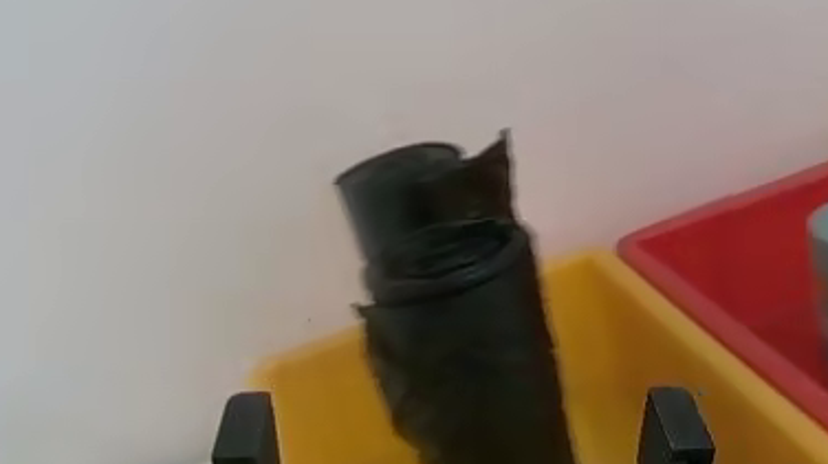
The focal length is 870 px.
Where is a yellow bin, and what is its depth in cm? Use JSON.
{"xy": [624, 341], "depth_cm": 38.3}
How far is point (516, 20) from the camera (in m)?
0.398
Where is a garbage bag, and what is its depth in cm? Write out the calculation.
Location: (459, 341)
Edge pixels: (386, 401), (553, 362)
Size in the image = sqrt((553 - 386)^2 + (401 - 362)^2) = 171 px
True size: about 4.7 cm
Distance = focal length * true size / size in the image = 870 * 4.7 / 171 = 23.9 cm
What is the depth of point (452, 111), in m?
0.403
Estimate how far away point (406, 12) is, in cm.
38.1
